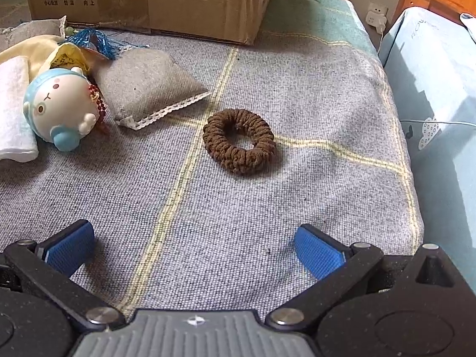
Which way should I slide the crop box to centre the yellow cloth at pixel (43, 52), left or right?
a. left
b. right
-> a
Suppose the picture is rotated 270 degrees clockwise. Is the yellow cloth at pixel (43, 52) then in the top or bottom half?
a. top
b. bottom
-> b
